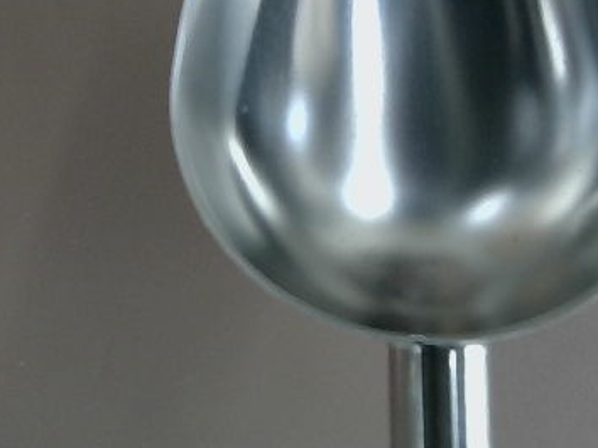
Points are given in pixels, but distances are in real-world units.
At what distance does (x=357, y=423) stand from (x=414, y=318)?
0.789 ft

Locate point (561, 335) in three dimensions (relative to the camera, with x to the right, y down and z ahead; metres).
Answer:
(0.124, 0.053, 0.364)

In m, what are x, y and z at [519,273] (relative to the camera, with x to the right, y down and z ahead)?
(0.043, 0.010, 0.150)

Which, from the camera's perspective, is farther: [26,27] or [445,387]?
[26,27]

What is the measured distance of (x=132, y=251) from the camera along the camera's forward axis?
0.35 m

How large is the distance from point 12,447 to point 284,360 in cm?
12.8

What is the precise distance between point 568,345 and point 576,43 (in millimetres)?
234

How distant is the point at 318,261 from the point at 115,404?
248mm

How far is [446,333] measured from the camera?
0.480 feet

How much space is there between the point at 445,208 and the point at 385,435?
0.820 feet

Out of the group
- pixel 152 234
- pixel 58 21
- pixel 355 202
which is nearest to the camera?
pixel 355 202

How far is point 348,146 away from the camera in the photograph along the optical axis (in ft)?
0.50

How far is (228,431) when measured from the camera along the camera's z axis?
1.226 ft

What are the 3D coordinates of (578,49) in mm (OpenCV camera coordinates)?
(61, -38, 163)

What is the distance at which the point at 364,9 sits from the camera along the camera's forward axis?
15.7 cm

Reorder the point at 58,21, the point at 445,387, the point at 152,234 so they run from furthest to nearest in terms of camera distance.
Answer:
the point at 152,234
the point at 58,21
the point at 445,387

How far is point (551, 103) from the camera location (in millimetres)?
155

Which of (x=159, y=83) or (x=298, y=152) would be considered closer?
(x=298, y=152)

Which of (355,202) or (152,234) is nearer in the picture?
(355,202)

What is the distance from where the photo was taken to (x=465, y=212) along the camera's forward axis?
0.484 ft

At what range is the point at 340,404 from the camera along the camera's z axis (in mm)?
371

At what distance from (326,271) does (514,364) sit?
24.5 cm

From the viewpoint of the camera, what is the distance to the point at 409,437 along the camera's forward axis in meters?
0.12
